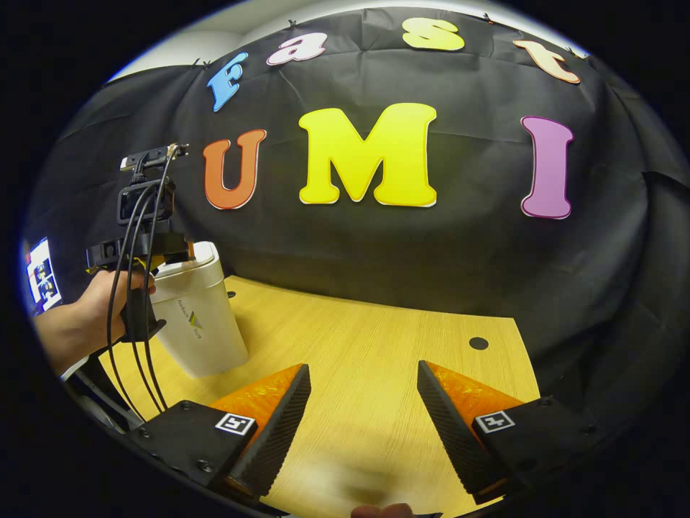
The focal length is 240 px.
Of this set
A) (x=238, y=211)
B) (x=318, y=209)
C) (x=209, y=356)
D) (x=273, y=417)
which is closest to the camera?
(x=273, y=417)

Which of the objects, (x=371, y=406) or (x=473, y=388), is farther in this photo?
(x=371, y=406)

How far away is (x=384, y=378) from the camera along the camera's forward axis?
1.366 feet

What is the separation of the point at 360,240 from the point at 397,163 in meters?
0.234

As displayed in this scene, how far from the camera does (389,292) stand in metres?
0.636

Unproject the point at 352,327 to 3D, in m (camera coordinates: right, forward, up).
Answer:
(0.018, 0.590, -0.209)

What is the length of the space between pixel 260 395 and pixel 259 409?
0.015 metres

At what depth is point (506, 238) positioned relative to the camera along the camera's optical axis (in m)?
0.434

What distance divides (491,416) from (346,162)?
1.833ft

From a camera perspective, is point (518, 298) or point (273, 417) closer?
point (273, 417)

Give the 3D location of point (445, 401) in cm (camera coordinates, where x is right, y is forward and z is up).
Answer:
(4.8, 8.4, -8.0)

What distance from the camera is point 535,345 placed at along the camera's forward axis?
500 mm

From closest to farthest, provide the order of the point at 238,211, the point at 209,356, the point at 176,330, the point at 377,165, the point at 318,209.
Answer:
the point at 176,330, the point at 209,356, the point at 377,165, the point at 318,209, the point at 238,211

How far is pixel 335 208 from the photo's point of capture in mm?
559

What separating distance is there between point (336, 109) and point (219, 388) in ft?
2.575

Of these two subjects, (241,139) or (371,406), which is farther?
(241,139)

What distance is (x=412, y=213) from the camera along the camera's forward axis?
0.495 meters

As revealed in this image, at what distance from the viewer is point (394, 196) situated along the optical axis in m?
0.493

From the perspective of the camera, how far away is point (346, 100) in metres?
0.450

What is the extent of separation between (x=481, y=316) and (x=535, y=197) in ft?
1.393

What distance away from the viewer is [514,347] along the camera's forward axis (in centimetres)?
43.3

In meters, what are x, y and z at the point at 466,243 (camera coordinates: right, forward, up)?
(0.282, 0.478, 0.043)

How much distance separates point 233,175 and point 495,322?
0.967 meters
